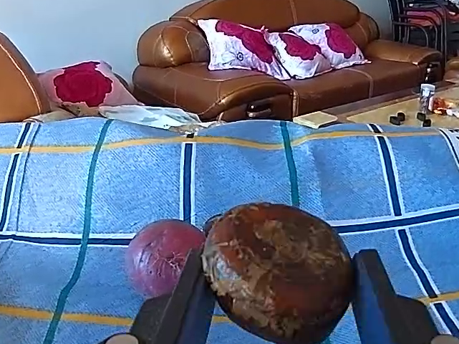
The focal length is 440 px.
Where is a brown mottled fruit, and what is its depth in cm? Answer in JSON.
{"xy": [276, 267], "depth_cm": 10.4}
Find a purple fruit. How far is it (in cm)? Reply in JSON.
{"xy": [153, 261], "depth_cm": 23.2}
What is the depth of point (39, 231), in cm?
29.9
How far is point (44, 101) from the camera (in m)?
1.157
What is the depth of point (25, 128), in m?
0.350
